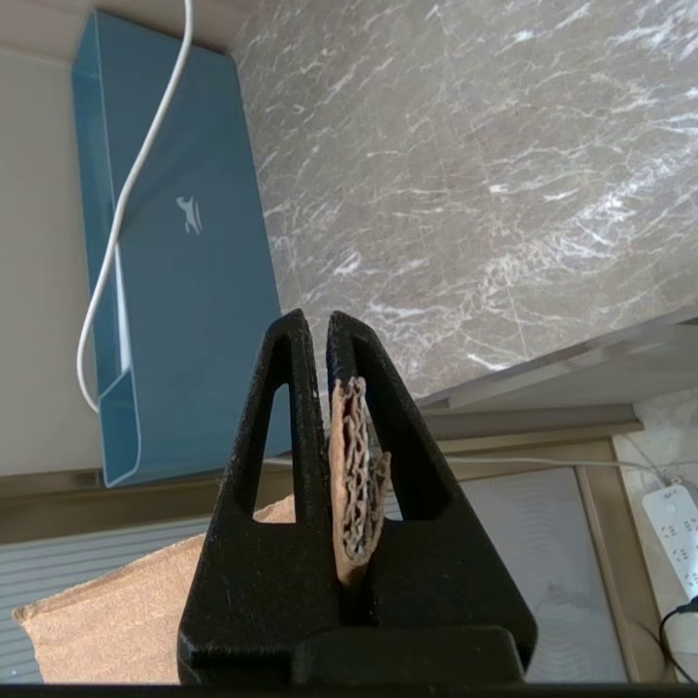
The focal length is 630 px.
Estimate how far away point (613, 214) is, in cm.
39.6
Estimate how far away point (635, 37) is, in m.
0.39
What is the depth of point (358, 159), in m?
0.62
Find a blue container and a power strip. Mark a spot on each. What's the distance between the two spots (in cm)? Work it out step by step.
Blue container: at (187, 243), depth ~ 69.4 cm
Power strip: at (696, 543), depth ~ 113.5 cm
Gap in the image plane ~ 99.7 cm
Depth gap = 113.5 - 69.4 = 44.1 cm
Total distance = sqrt(gap in the image plane**2 + depth gap**2) = sqrt(99.7**2 + 44.1**2) = 109.0 cm
